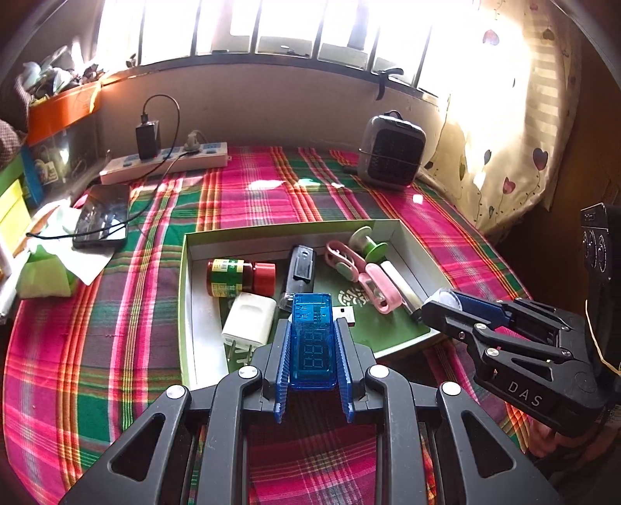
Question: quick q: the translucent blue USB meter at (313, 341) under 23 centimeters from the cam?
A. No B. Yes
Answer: B

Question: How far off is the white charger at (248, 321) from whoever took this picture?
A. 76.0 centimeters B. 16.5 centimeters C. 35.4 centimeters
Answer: B

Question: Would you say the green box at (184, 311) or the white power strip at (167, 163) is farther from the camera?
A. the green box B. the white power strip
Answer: B

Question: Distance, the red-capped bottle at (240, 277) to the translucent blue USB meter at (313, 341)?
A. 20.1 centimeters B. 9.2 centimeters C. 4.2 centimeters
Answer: B

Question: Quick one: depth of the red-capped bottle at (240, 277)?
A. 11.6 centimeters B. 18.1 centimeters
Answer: B

